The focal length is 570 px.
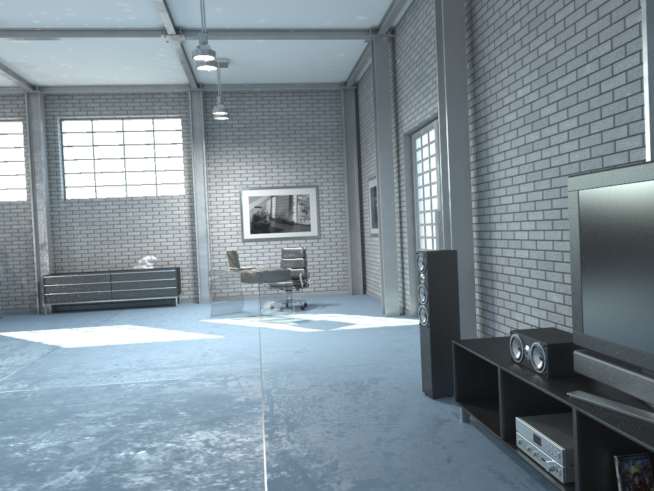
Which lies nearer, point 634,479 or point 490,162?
point 634,479

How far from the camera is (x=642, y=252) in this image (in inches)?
80.4

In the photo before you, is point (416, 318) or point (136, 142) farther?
point (136, 142)

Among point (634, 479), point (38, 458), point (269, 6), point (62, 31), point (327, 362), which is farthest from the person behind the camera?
point (62, 31)

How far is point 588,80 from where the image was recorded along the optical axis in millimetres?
3429

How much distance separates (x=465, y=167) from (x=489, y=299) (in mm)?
1196

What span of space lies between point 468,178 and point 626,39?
6.92 ft

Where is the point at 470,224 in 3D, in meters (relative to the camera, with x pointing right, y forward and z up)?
(1.29, 5.09, 0.19)

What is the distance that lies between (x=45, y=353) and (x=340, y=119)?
6.74 meters

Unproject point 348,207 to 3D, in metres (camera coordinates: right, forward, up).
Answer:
(0.40, 10.64, 0.71)

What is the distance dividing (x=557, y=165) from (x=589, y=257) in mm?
1632

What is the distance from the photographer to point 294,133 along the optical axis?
10.8 metres

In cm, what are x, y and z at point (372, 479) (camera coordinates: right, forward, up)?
(22, 277, -114)

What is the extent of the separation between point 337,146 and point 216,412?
25.1ft

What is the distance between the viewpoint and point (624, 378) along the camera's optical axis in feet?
7.11

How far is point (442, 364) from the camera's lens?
4.01m

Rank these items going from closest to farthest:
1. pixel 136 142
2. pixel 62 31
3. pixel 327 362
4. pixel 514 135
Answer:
pixel 514 135
pixel 327 362
pixel 62 31
pixel 136 142

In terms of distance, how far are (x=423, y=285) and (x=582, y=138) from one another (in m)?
1.40

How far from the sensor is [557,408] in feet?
9.60

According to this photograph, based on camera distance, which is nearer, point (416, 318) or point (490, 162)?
point (490, 162)

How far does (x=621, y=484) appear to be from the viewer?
2164mm

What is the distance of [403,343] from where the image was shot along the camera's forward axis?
5.99 meters

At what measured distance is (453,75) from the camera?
505 centimetres
